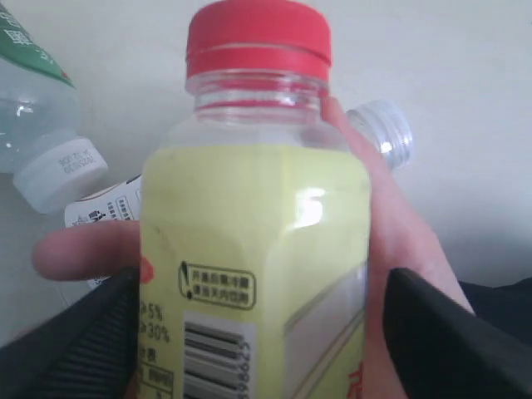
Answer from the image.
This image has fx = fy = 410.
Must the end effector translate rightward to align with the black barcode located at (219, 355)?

No

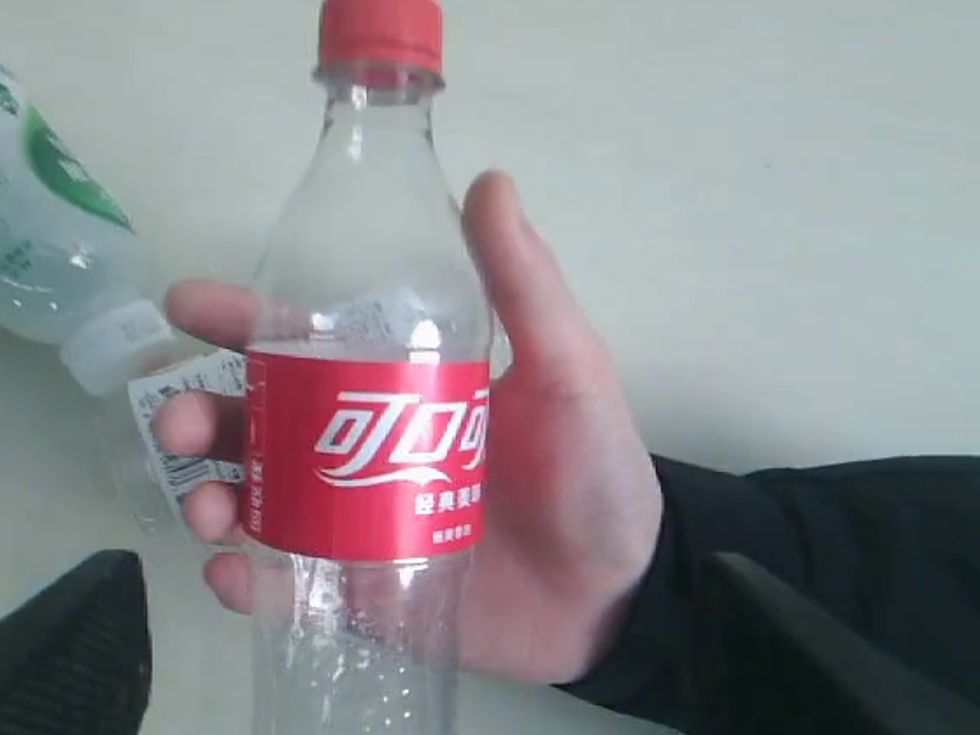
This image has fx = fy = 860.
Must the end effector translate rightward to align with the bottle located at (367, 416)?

No

